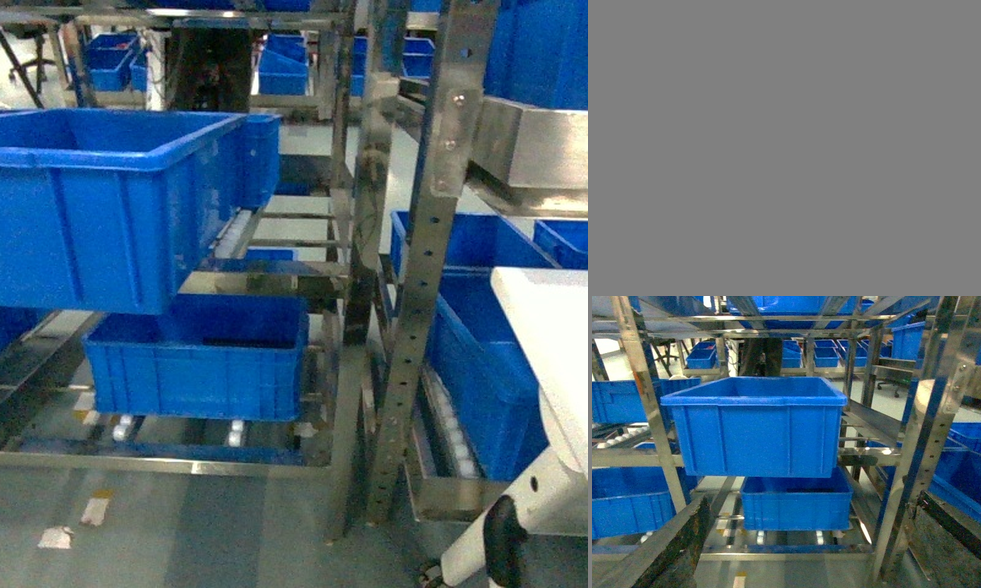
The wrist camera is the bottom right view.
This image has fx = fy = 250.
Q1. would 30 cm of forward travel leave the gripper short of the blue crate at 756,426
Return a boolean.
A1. True

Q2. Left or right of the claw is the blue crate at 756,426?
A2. Left.

